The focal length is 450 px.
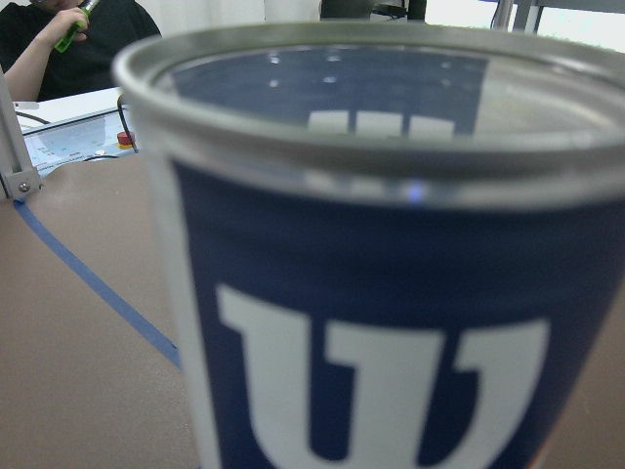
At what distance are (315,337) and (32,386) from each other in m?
0.231

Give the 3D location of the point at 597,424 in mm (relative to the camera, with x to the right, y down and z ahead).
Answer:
(162, 107, 256)

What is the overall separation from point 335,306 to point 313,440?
0.045 metres

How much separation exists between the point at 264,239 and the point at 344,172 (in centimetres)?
2.7

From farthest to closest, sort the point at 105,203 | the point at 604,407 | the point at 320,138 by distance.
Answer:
the point at 105,203 → the point at 604,407 → the point at 320,138

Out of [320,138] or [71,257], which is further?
[71,257]

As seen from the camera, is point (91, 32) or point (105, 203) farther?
point (91, 32)

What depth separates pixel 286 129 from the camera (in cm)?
11.6

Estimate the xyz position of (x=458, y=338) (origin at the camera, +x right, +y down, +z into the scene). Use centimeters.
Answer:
(4.3, 3.0, 13.3)

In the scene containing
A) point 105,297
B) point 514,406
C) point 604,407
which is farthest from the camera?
point 105,297

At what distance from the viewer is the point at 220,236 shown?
125 millimetres

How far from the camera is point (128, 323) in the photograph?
316mm

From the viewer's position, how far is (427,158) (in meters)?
0.116

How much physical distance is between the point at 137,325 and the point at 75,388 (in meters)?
0.057

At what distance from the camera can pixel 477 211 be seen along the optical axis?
0.122 meters

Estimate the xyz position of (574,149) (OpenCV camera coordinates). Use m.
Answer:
(0.077, -0.026, 0.133)

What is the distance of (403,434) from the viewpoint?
139 mm

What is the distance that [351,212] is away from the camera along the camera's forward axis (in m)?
0.113

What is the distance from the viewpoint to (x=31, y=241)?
15.62 inches

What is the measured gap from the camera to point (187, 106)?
130mm

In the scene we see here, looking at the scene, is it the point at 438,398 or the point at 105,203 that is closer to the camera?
the point at 438,398

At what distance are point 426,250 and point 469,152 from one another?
0.028 metres

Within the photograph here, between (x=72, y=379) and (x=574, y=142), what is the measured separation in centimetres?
28.8
